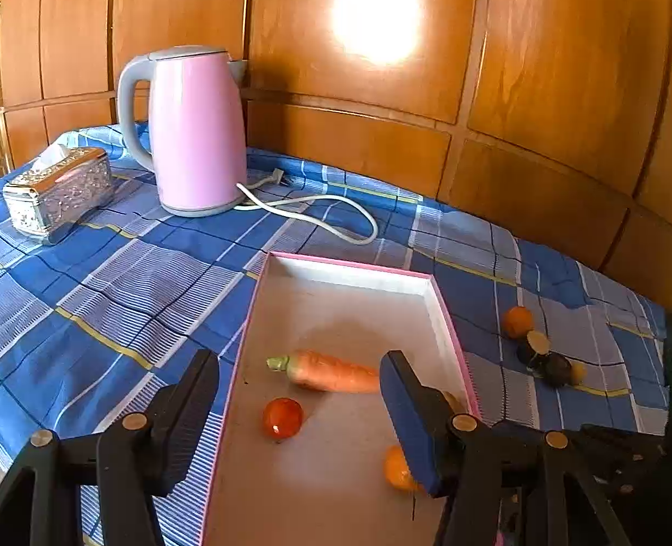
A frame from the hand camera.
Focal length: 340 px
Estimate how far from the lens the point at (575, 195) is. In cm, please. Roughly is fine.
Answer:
49
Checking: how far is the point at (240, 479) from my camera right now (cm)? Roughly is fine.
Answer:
19
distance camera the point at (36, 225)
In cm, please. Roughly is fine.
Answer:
33
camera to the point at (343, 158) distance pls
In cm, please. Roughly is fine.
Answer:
57
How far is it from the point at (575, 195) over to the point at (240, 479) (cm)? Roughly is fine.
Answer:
65
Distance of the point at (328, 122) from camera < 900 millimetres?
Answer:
yes
